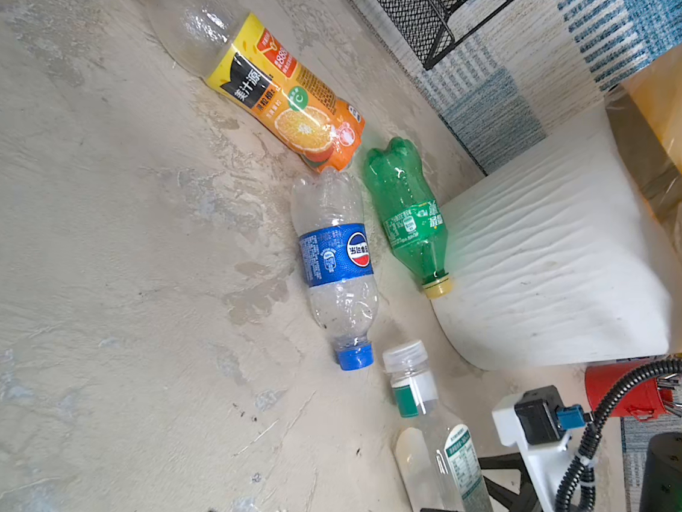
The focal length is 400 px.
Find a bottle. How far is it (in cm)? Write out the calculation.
Pixel: (212, 34)
Edges: (206, 82), (261, 23)
Apparent span = √((261 - 206)² + (82 - 23)²) = 81 px
Physical span ≈ 5.9 cm
Depth = focal length · physical span / apparent span = 400 · 5.9 / 81 = 29.1 cm
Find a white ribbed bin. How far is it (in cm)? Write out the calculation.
Pixel: (570, 290)
Edges: (441, 325), (655, 221)
Apparent span = √((655 - 441)² + (325 - 221)²) = 238 px
Physical span ≈ 23.3 cm
Depth = focal length · physical span / apparent span = 400 · 23.3 / 238 = 39.2 cm
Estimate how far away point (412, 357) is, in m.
0.387
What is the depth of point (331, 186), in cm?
32.5
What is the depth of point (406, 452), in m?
0.393
